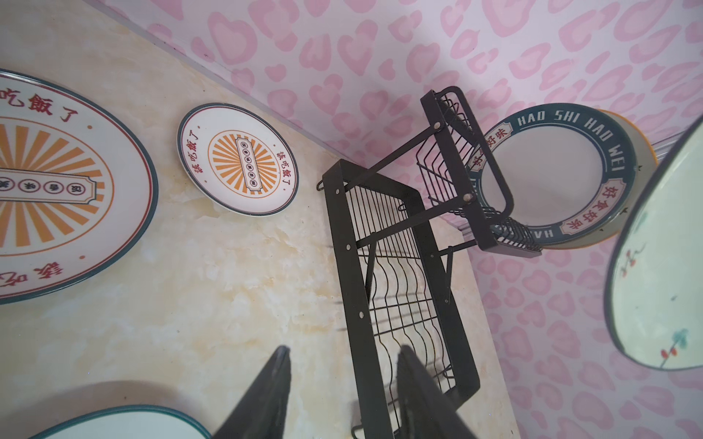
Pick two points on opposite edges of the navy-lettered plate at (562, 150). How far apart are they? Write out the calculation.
Actual size ≈ 18.8 cm
Edge pixels: (547, 104), (588, 233)
Size in the image = sqrt((588 - 547)^2 + (233 - 104)^2) = 135 px
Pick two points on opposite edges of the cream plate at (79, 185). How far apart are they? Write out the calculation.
Actual size ≈ 18.2 cm
Edge pixels: (78, 96), (78, 281)
Size in the image = 281 - 96 = 185 px
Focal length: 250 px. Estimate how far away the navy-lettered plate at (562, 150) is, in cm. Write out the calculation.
Depth = focal length * actual size / size in the image = 250 * 18.8 / 135 = 34.8 cm
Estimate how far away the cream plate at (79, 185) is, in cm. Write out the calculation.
Depth = focal length * actual size / size in the image = 250 * 18.2 / 185 = 24.6 cm
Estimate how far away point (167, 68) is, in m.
0.36
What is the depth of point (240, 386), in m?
0.27
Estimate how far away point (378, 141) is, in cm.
58.5
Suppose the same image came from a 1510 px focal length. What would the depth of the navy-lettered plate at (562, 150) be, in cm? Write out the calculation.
Depth = focal length * actual size / size in the image = 1510 * 18.8 / 135 = 210.3 cm
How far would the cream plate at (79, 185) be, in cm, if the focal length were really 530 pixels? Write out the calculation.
Depth = focal length * actual size / size in the image = 530 * 18.2 / 185 = 52.1 cm
